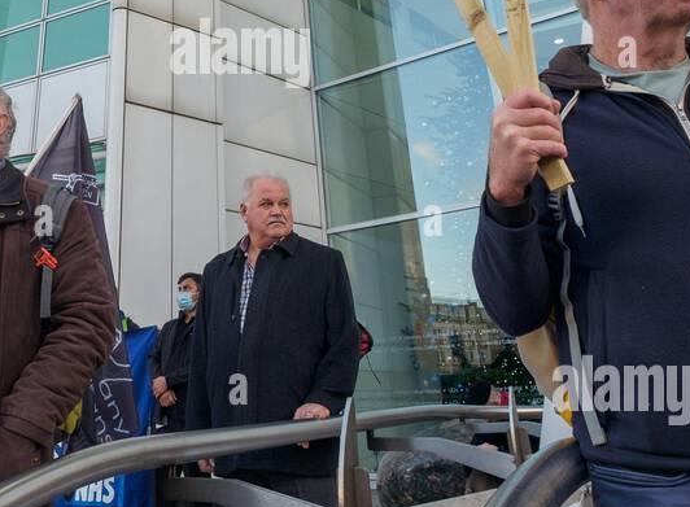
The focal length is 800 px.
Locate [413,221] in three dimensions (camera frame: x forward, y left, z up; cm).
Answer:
(1028, -81, 45)

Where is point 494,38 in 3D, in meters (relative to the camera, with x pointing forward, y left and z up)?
(1.83, -0.34, 0.50)

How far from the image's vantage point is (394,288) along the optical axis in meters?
10.3

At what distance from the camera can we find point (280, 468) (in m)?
3.34

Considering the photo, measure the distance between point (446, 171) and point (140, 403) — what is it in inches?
192

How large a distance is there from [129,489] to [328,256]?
2.60m

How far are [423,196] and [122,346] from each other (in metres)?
5.15

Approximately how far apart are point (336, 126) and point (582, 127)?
32.0 ft

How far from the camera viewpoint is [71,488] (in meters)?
1.73

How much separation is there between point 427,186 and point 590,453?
863cm

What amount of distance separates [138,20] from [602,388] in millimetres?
9143

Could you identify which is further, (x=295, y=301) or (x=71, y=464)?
(x=295, y=301)

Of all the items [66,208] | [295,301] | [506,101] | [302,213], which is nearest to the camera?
[506,101]

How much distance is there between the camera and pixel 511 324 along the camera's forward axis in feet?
5.57

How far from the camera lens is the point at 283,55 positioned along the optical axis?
1181cm

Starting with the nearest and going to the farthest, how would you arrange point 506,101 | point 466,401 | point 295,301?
point 506,101 < point 295,301 < point 466,401

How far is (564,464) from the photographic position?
164 cm

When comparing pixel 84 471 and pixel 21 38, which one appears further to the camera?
pixel 21 38

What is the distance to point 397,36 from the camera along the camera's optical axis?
1077 cm

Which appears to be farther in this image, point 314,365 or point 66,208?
point 314,365

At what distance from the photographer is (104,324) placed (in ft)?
8.01

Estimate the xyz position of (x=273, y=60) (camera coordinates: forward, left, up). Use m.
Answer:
(11.52, 1.07, 2.85)

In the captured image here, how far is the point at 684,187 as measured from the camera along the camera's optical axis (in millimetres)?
1623
